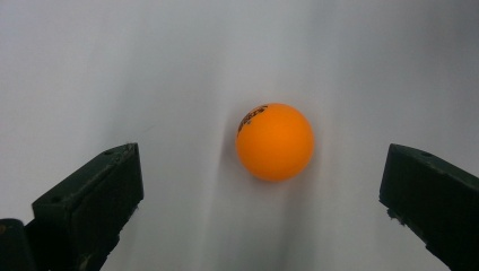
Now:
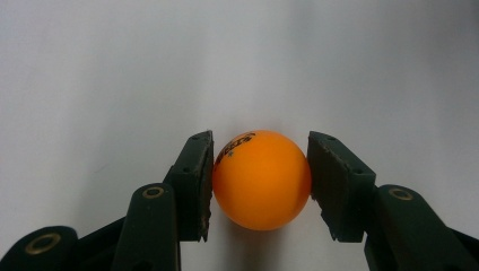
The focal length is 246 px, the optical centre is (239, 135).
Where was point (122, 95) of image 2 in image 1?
[166, 69]
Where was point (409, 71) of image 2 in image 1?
[427, 56]
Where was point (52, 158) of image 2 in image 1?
[109, 119]
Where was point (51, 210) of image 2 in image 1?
hidden
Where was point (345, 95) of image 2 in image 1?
[362, 76]
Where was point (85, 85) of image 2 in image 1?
[136, 60]
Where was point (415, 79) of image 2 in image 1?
[432, 64]
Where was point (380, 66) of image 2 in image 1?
[399, 50]
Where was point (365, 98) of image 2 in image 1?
[381, 80]
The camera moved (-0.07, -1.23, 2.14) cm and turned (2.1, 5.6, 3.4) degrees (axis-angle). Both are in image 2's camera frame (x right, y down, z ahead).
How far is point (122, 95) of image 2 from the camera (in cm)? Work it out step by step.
Same point in image 1: (166, 69)
Lens distortion: small
Without the rotation = (166, 69) rotated by (-2.1, -5.6, -3.4) degrees = (136, 82)
Disparity in x = 136 - 122 = 14 px
Pixels from centre = 136 - 239 = -103 px
Depth = (focal length * move right - pixels from centre * move ahead) / disparity = (246 * (-0.07) - (-103) * 2.14) / 14 = (-17.22 - (-220.42)) / 14 = 203.2 / 14 = 14.5 cm
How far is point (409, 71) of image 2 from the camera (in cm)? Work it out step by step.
Same point in image 1: (427, 56)
Lens distortion: small
Without the rotation = (427, 56) rotated by (-2.1, -5.6, -3.4) degrees = (385, 61)
Disparity in x = 385 - 409 = -24 px
Pixels from centre = 385 - 239 = 146 px
Depth = (focal length * move right - pixels from centre * move ahead) / disparity = (246 * (-0.07) - 146 * 2.14) / (-24) = (-17.22 - 312.44) / (-24) = -329.66 / (-24) = 13.7 cm
